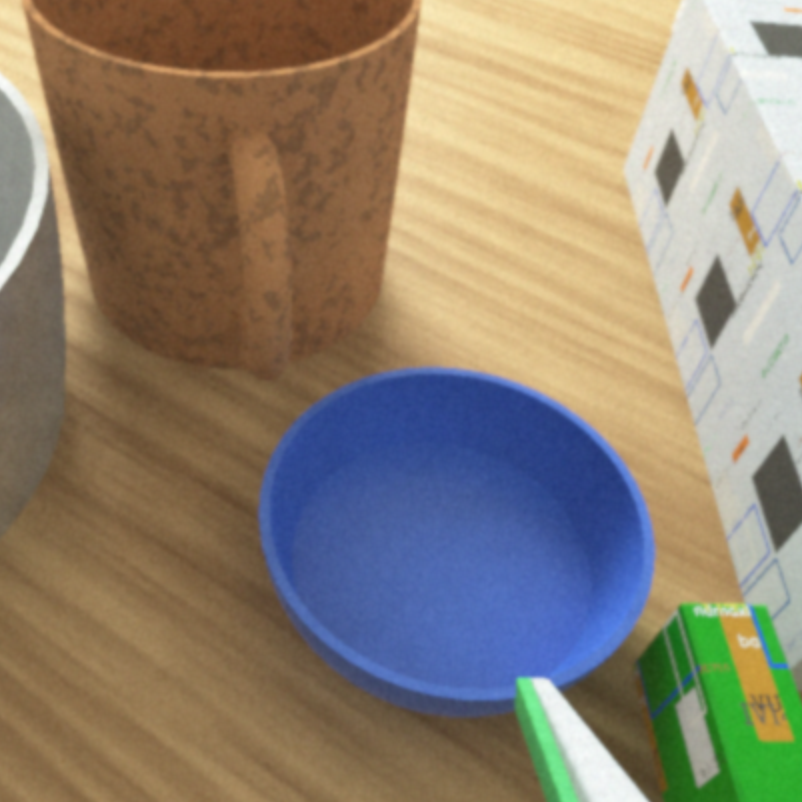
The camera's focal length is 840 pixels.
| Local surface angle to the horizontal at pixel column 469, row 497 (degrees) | 0 |
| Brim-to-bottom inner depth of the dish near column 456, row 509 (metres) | 0.020 |
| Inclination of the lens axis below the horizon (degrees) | 48 |
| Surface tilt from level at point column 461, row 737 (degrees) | 0 |
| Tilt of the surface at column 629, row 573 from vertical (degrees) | 9 |
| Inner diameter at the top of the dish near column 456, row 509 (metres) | 0.079 |
